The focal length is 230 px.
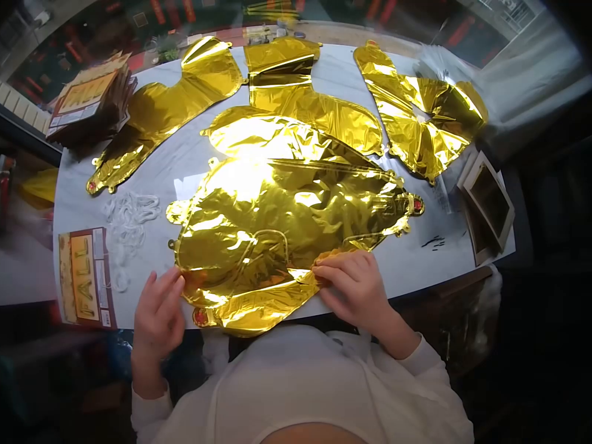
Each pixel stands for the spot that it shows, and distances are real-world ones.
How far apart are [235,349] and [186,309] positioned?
191mm

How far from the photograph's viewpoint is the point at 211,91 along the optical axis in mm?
385

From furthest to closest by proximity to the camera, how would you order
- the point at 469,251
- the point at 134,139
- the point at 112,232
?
the point at 469,251 > the point at 134,139 > the point at 112,232

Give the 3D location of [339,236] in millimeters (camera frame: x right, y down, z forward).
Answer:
(71, 24, 368)

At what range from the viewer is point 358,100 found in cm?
42.3

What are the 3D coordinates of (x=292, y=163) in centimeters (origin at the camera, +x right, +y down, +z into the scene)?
(-0.5, -9.7, 37.1)

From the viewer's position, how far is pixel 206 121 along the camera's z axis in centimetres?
37.7

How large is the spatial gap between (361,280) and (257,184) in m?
0.219

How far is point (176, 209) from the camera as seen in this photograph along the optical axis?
0.346 meters

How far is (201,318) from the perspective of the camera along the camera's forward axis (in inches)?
12.39

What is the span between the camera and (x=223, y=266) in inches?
13.36

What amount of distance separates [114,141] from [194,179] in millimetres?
237

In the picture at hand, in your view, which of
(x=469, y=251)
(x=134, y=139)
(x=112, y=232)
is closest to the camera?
(x=112, y=232)

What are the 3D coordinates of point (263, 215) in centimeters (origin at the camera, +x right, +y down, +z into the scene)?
(-5.2, -1.0, 36.0)

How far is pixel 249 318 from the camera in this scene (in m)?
0.310

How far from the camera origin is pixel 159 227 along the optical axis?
33.6 centimetres

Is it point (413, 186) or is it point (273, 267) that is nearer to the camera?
point (273, 267)

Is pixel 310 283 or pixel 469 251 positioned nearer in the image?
pixel 310 283

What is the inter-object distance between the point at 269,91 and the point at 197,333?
0.716m

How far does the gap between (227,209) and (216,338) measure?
0.347 m

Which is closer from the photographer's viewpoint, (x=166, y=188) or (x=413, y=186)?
(x=166, y=188)

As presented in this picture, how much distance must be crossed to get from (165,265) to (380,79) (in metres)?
0.601

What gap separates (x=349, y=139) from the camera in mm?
397
